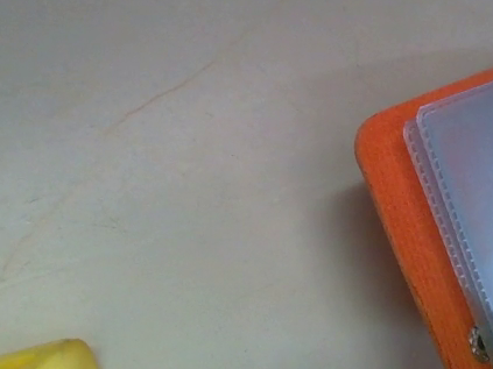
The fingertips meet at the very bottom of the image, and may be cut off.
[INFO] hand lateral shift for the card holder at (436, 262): 3 cm right
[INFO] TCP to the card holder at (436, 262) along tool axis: 2 cm
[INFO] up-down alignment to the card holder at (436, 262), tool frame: 1 cm up
